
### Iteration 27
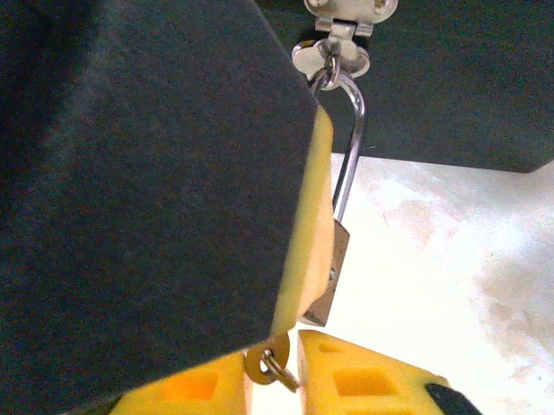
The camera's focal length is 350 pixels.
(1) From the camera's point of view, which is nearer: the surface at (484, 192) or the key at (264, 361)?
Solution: The key at (264, 361)
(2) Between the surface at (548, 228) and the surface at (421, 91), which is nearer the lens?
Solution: The surface at (421, 91)
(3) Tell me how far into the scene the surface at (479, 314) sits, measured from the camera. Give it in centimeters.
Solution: 14.2 centimetres
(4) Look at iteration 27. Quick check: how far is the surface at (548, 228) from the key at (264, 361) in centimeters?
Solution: 15.5 centimetres

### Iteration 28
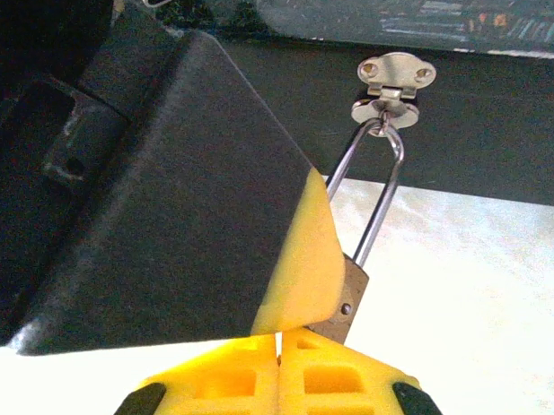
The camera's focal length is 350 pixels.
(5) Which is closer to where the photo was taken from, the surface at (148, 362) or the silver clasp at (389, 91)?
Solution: The silver clasp at (389, 91)
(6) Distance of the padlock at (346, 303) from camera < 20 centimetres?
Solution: Yes
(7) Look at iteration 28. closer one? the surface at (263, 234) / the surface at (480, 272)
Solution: The surface at (263, 234)
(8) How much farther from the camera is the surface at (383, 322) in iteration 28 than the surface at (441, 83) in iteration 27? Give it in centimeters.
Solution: 3.1 centimetres
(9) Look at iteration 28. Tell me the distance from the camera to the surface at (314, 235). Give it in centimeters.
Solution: 7.5 centimetres
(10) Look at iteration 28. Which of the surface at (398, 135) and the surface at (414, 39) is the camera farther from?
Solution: The surface at (398, 135)
